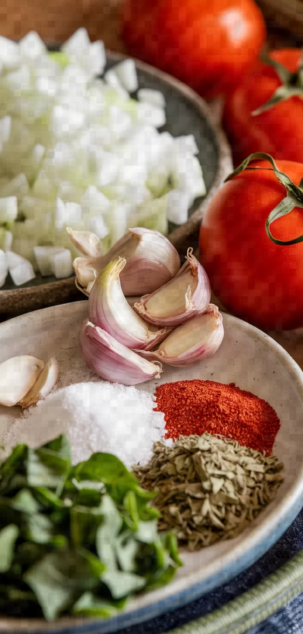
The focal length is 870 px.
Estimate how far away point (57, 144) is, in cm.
31.2
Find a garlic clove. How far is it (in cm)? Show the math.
Pixel: (138, 265)
Endpoints: (75, 272), (177, 255)
Size in the image = √((177 - 75)² + (272 - 255)²) = 103 px
Real size ≈ 3.5 cm
Depth = focal length · real size / size in the image = 870 · 3.5 / 103 = 29.6 cm
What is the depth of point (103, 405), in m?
0.257
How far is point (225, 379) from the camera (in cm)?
27.8
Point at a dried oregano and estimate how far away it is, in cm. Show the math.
Pixel: (209, 486)
Endpoints: (144, 487), (280, 483)
Size in the image = √((280 - 144)² + (487 - 483)²) = 136 px
Real size ≈ 3.8 cm
Depth = focal length · real size / size in the image = 870 · 3.8 / 136 = 24.3 cm
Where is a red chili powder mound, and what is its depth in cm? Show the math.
Pixel: (217, 413)
Endpoints: (156, 397), (279, 427)
Size in the image = √((279 - 156)² + (427 - 397)²) = 127 px
Real size ≈ 3.8 cm
Depth = focal length · real size / size in the image = 870 · 3.8 / 127 = 26.0 cm
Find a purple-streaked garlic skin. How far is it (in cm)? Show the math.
Pixel: (119, 307)
Endpoints: (97, 278), (146, 349)
Size in the image = √((146 - 97)² + (349 - 278)²) = 86 px
Real size ≈ 2.8 cm
Depth = focal length · real size / size in the image = 870 · 2.8 / 86 = 28.3 cm
